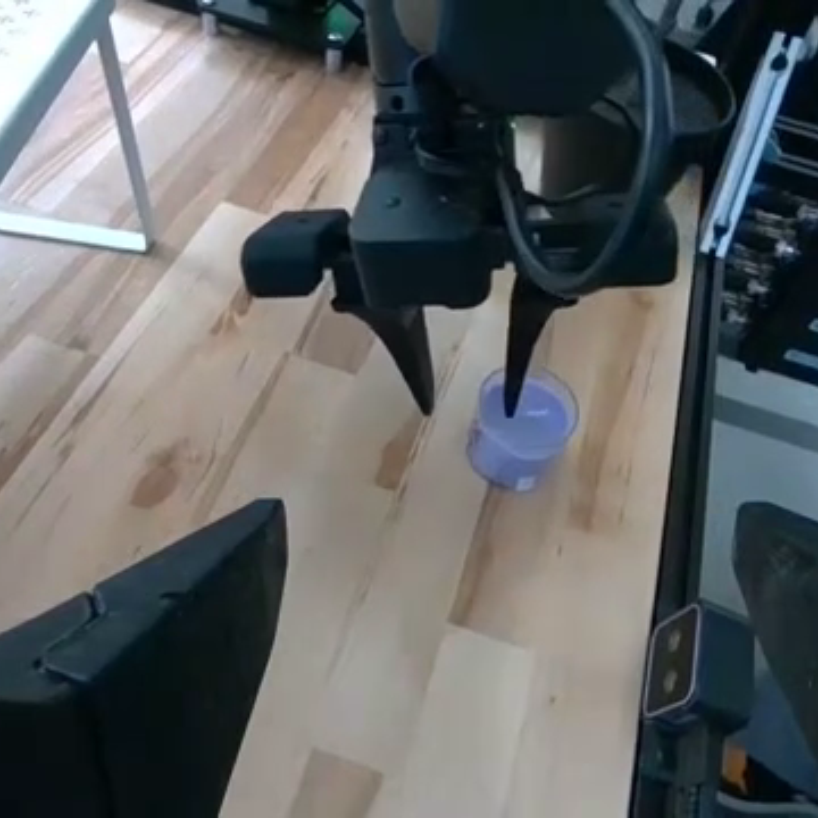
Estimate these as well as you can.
Along the line the hand is pointing, how far ahead of the fingertips does the purple cup lie?

25.0 cm

Lateral offset, tool tip to the purple cup?

2.9 cm to the right

